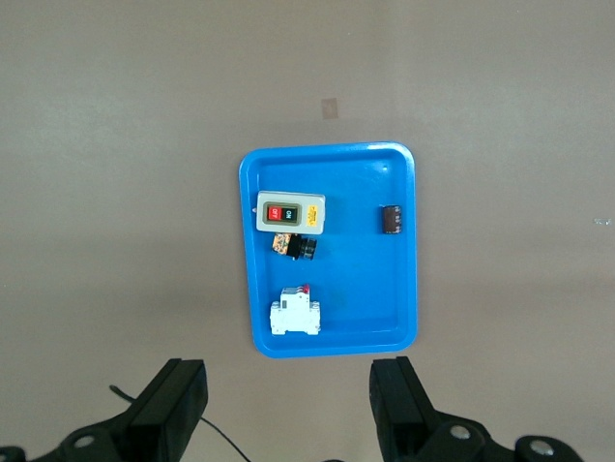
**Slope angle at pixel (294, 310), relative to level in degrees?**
2 deg

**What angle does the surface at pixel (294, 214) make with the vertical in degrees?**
87 deg

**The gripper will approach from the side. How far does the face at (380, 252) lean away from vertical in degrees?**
89 deg

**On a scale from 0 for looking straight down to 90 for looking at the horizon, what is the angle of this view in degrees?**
9 deg

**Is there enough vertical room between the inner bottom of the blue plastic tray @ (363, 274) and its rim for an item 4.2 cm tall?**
no

